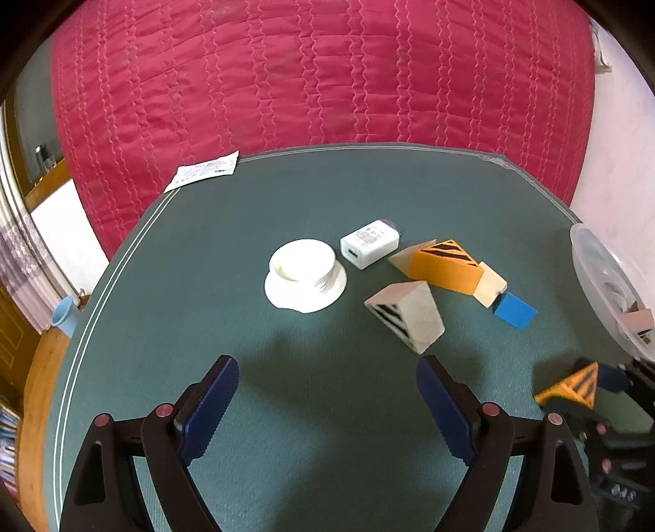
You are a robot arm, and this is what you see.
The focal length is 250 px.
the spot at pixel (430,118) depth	45.0 cm.
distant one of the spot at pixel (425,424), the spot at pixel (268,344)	The spot at pixel (268,344).
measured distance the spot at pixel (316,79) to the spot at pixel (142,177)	47.5 cm.
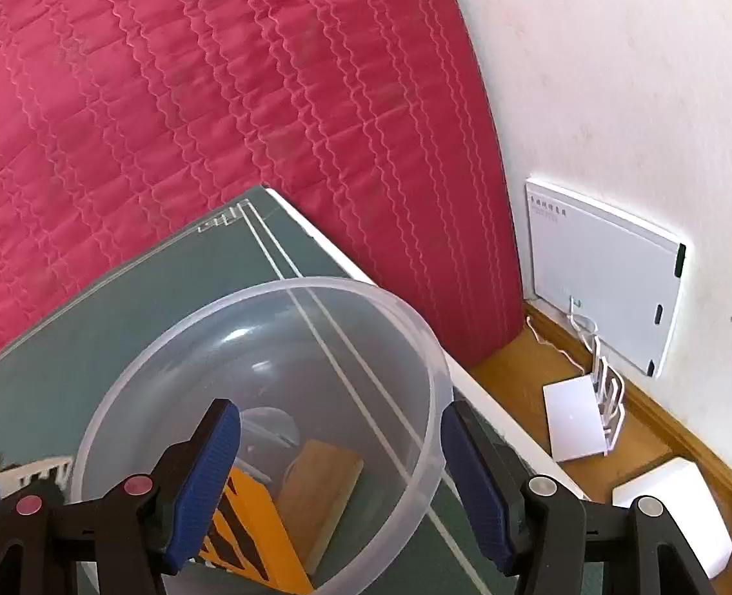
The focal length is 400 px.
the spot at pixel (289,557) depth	13.0 cm.
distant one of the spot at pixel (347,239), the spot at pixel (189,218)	The spot at pixel (347,239).
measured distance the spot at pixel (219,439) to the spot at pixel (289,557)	7.3 cm.
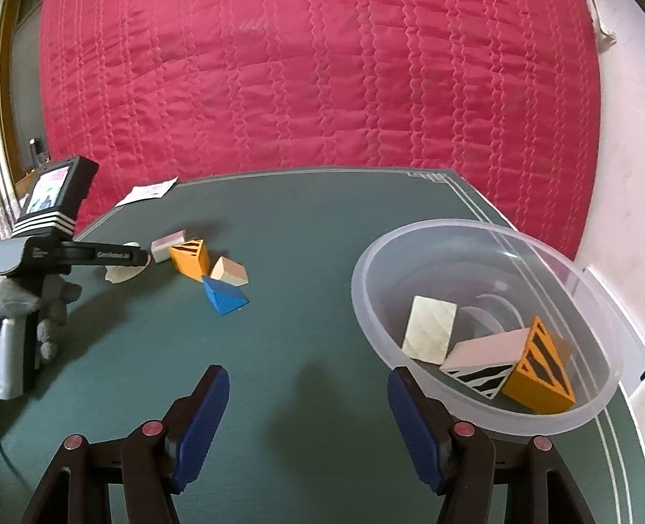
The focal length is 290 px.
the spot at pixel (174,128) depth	60.5 cm.
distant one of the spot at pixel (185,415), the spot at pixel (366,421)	The spot at pixel (366,421).
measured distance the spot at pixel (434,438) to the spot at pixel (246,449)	11.0 cm.
